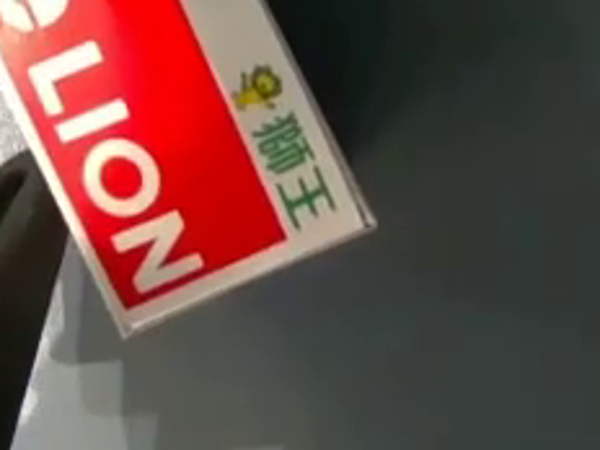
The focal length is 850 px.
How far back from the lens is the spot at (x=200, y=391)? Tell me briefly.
Somewhere near 0.161 m.
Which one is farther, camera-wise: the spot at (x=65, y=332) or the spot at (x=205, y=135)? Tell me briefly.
The spot at (x=65, y=332), I'd say.
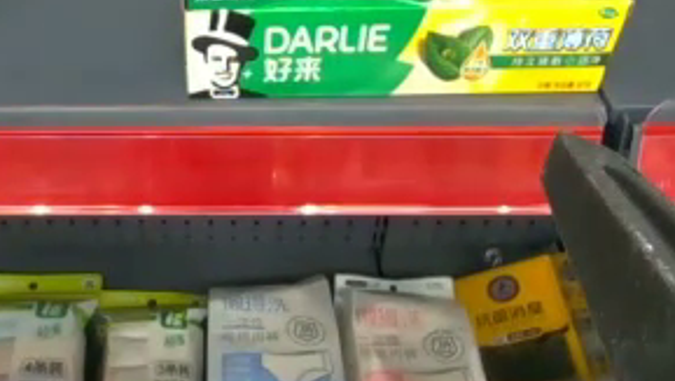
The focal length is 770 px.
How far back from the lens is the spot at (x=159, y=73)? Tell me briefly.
Somewhere near 0.343 m.
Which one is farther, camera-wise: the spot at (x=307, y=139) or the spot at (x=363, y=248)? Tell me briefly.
The spot at (x=363, y=248), I'd say.
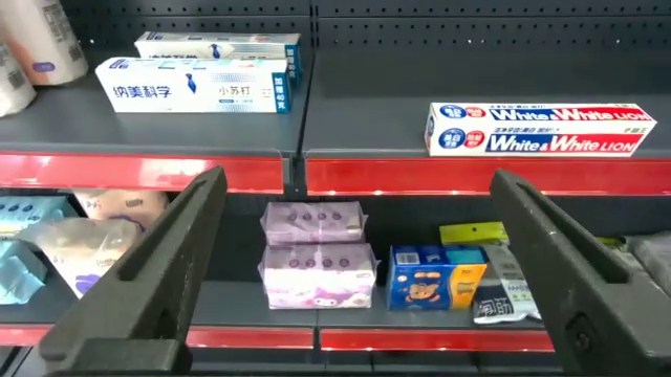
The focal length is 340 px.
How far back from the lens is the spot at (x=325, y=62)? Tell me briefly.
Somewhere near 0.546 m.
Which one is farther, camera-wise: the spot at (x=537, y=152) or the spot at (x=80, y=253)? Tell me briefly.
The spot at (x=80, y=253), I'd say.
